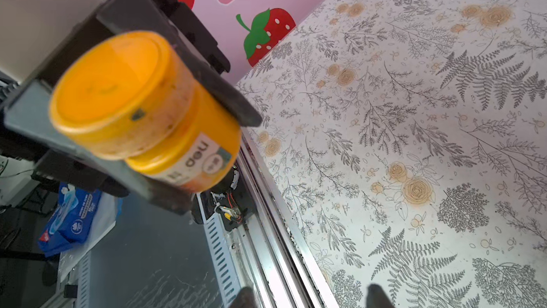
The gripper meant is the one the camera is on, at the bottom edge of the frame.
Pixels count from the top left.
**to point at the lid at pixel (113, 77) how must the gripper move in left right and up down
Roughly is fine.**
Left by 0.05m; up by 0.07m

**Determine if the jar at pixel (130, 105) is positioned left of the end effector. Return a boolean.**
True

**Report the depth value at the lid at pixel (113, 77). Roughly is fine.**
0.07m

